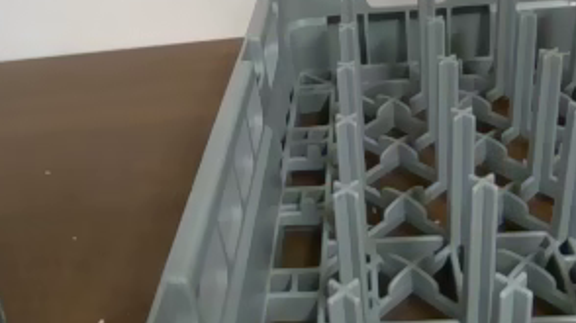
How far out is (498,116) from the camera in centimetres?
43.3

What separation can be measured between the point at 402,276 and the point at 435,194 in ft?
0.226

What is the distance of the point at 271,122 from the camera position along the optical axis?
0.370 metres

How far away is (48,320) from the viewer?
0.348 meters

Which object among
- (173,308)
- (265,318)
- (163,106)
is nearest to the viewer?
(173,308)

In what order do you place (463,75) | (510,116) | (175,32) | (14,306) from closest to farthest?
(14,306)
(510,116)
(463,75)
(175,32)

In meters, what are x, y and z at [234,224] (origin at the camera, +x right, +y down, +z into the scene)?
(-0.022, 0.026, 0.271)

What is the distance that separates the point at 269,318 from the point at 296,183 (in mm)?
114

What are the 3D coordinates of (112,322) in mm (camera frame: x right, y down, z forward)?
(-90, 82, 341)

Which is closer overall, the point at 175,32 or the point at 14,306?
the point at 14,306

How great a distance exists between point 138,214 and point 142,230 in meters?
0.017

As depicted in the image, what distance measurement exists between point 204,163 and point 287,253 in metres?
0.108

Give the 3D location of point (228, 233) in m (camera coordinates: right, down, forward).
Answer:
(-0.024, 0.029, 0.263)

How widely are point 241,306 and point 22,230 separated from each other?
0.211 m

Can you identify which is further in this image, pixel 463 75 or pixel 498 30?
pixel 463 75

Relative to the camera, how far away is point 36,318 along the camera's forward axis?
35.1 centimetres

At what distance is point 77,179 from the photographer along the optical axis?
455 mm

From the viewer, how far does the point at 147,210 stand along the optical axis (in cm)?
41.4

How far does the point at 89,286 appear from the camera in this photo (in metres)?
0.365

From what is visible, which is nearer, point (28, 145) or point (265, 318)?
point (265, 318)

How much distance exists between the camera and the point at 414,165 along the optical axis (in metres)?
0.386

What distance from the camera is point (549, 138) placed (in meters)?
0.350

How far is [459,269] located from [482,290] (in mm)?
41
